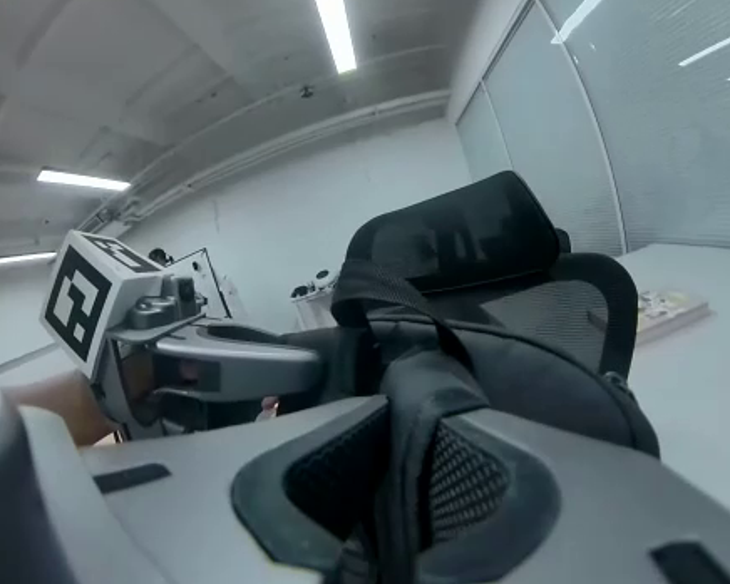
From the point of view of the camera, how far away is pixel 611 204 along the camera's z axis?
3.114ft

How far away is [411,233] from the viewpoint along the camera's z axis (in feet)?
1.414

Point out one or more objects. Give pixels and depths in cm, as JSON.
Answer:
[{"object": "chair", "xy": [479, 241], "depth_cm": 34.6}]

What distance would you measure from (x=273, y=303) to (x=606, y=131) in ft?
12.748

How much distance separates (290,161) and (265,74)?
1.212m

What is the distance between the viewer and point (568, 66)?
31.84 inches

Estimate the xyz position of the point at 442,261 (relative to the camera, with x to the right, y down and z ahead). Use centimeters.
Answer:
(12.7, -4.9, 39.7)

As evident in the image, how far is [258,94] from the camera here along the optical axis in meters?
2.844

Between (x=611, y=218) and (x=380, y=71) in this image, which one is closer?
(x=611, y=218)

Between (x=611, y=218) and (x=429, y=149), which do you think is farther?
(x=429, y=149)

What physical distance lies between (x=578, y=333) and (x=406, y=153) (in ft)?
11.218

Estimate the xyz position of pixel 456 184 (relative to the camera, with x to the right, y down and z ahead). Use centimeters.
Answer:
(120.1, -144.0, 305.0)

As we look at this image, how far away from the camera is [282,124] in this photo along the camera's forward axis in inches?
114.91

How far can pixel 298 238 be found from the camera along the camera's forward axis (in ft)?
11.139

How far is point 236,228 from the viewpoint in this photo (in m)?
3.466

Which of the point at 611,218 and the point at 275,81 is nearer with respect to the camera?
the point at 611,218

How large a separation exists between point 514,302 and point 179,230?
15.207ft

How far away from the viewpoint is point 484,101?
6.154 feet
